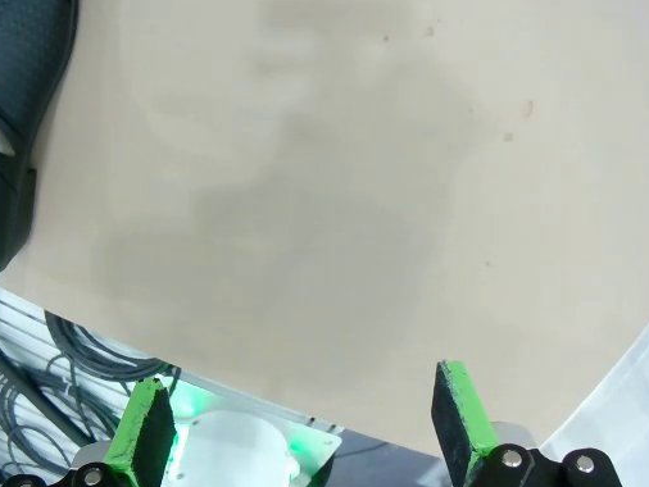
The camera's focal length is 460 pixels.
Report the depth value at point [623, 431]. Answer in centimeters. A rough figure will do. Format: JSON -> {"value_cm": 116}
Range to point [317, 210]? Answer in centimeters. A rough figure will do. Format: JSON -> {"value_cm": 29}
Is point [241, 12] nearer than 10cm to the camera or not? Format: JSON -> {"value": false}
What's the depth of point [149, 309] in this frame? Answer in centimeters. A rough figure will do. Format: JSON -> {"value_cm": 32}
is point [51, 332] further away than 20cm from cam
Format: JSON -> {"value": true}
